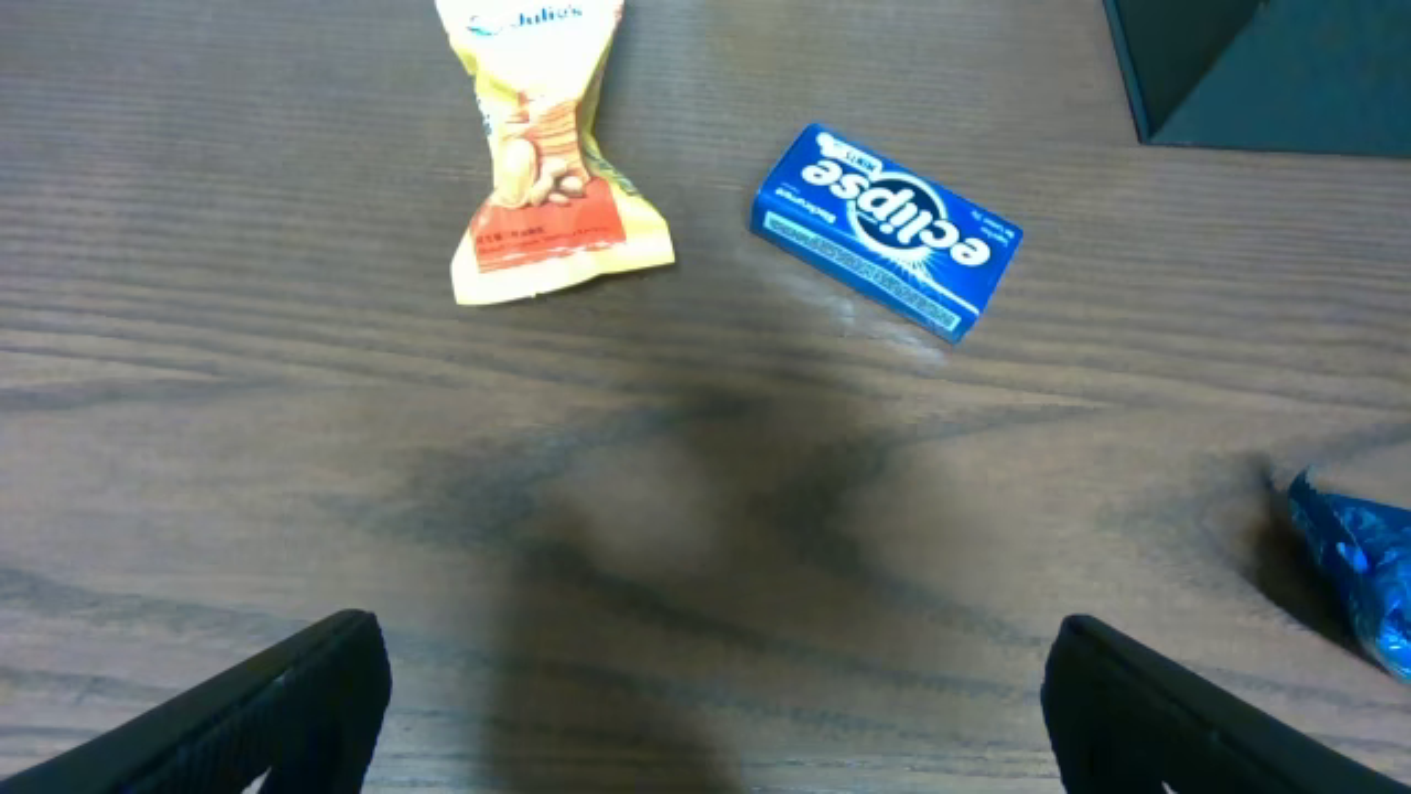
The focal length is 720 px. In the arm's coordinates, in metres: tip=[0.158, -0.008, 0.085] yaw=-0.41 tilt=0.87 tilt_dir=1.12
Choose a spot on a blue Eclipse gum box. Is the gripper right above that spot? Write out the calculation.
Blue Eclipse gum box: pixel (860, 217)
Where the gripper would land: (688, 679)
Offset right in the picture ≈ 0.049 m
Offset up in the picture ≈ 0.129 m
Picture right, in the arm's axes = (cos(yaw), sin(yaw)) = (cos(-0.41), sin(-0.41)) = (0.917, -0.399)
Picture up, in the arm's axes = (-sin(yaw), cos(yaw)) = (0.399, 0.917)
Move = offset right × picture right + offset up × picture up = 0.049 × (0.917, -0.399) + 0.129 × (0.399, 0.917) = (0.096, 0.099) m
Target = tip + move = (0.158, -0.008) + (0.096, 0.099) = (0.254, 0.091) m
Distance to move = √(0.096² + 0.099²) = 0.138 m
Lined up (within 0.02 m)? 0.138 ≥ 0.02, so no
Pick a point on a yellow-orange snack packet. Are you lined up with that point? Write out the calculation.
Yellow-orange snack packet: pixel (565, 228)
Where the gripper would land: (688, 679)
Offset right in the picture ≈ -0.039 m
Offset up in the picture ≈ 0.122 m
Picture right, in the arm's axes = (cos(yaw), sin(yaw)) = (cos(-0.41), sin(-0.41)) = (0.917, -0.399)
Picture up, in the arm's axes = (-sin(yaw), cos(yaw)) = (0.399, 0.917)
Move = offset right × picture right + offset up × picture up = -0.039 × (0.917, -0.399) + 0.122 × (0.399, 0.917) = (0.013, 0.127) m
Target = tip + move = (0.158, -0.008) + (0.013, 0.127) = (0.171, 0.119) m
Distance to move = √(0.013² + 0.127²) = 0.128 m
Lined up (within 0.02 m)? 0.128 ≥ 0.02, so no
